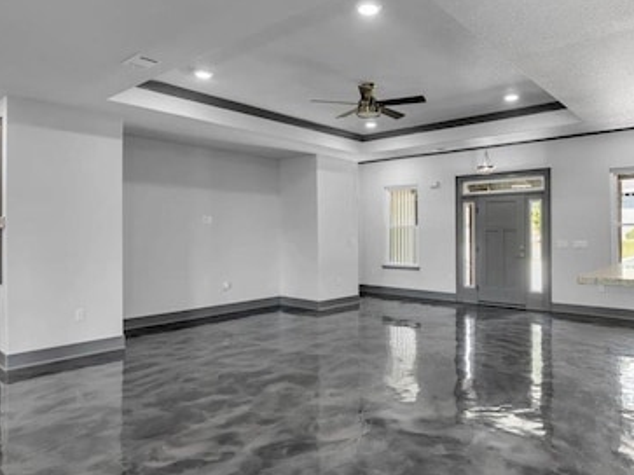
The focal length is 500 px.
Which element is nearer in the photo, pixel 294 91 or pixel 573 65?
pixel 573 65

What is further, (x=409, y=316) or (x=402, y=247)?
(x=402, y=247)

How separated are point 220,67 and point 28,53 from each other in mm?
1744

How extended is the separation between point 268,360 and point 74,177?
2.77 meters

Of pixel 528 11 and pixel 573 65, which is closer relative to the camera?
pixel 528 11

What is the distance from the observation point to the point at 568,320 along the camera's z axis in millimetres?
6904

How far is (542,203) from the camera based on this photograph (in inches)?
300

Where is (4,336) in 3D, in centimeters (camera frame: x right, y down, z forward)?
(-296, 94, 491)

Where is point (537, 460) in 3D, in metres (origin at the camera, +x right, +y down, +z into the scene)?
(1.26, 1.27, 2.79)

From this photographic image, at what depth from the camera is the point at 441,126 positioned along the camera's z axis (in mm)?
7583

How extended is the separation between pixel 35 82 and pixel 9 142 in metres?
0.76

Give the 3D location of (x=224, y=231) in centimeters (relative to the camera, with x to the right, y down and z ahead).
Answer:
(-143, -9, 793)

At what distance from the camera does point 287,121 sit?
7139 mm

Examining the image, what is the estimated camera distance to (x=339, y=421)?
11.3 ft

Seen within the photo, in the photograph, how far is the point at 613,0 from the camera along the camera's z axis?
9.42ft

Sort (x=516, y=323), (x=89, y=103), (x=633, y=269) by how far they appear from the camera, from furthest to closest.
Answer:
(x=516, y=323)
(x=89, y=103)
(x=633, y=269)

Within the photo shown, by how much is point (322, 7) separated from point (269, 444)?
2865mm

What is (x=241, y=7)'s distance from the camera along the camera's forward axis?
9.82 feet

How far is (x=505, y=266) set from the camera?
26.4 feet

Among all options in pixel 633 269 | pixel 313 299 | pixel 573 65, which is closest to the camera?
pixel 633 269

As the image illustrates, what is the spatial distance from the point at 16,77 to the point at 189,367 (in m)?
2.99

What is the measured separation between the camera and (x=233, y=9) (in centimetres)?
302

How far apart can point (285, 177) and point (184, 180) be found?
6.19 feet
